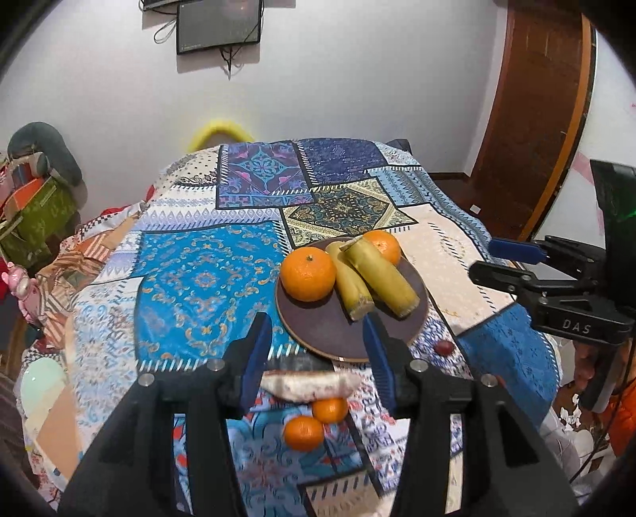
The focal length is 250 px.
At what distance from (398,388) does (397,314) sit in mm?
224

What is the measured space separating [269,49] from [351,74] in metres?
0.486

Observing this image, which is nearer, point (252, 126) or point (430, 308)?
point (430, 308)

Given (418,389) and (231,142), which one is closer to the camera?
(418,389)

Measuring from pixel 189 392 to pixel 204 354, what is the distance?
213mm

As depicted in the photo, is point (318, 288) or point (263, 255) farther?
point (263, 255)

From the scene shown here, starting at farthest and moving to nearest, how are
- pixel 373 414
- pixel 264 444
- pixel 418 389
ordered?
pixel 373 414 → pixel 264 444 → pixel 418 389

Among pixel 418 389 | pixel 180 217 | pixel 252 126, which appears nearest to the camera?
pixel 418 389

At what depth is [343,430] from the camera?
0.641ft

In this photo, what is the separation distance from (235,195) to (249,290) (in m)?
0.240

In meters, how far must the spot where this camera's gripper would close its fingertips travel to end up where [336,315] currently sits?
0.169

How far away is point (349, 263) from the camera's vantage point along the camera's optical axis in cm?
30.7

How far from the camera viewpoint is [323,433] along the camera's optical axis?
0.593 ft

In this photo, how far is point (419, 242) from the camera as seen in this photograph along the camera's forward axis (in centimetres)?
40.3

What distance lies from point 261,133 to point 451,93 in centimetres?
143.4

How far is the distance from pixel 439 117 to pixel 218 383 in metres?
2.018

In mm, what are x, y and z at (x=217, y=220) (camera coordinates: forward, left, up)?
(413, 185, 65)

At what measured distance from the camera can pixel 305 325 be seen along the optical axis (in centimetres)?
27.6

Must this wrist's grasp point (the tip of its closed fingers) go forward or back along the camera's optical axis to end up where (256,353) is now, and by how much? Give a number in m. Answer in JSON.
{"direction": "back", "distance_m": 0.039}

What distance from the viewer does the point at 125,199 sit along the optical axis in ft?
3.559

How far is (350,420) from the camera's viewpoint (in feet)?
0.671

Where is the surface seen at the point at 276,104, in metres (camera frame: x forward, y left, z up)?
(1.111, 0.227, 0.812)

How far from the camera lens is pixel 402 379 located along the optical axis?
0.230 feet

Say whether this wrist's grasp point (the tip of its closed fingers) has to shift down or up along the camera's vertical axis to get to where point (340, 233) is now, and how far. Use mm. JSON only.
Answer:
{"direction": "up", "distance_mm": 75}

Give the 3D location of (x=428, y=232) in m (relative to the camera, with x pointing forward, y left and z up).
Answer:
(0.425, -0.205, 0.046)

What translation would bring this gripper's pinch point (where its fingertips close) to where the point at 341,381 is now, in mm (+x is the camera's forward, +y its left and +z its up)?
(71, -20, -78)

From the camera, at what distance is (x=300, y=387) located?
7.64 inches
